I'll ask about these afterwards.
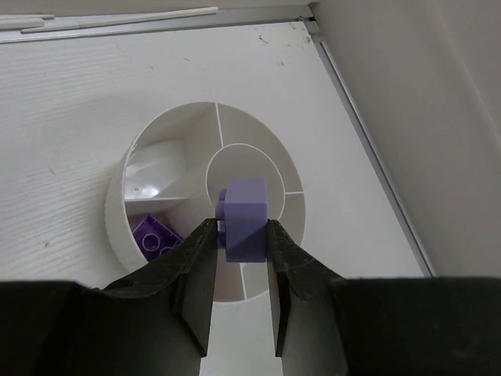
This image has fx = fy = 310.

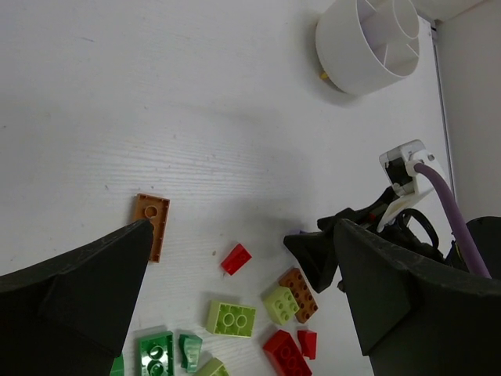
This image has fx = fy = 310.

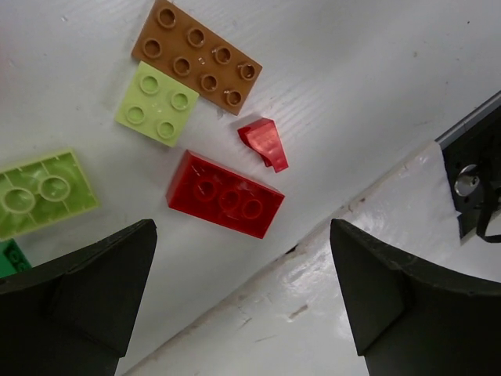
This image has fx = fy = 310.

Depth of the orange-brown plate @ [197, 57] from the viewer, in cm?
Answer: 15.9
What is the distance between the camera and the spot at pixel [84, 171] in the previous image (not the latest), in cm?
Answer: 28.3
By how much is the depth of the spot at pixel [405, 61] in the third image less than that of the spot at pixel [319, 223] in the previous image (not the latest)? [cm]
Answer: 18.8
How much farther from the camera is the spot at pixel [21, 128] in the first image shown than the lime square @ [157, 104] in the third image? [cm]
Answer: 8.8
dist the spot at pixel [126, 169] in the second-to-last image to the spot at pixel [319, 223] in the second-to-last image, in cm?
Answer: 24.4
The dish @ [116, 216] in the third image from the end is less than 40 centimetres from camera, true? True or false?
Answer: True
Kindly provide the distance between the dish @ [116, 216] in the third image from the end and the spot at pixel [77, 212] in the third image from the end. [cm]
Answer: 7.8
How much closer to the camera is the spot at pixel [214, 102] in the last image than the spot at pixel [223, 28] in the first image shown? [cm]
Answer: 21.5
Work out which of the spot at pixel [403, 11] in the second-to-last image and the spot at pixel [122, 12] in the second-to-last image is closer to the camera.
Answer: spot at pixel [122, 12] in the second-to-last image
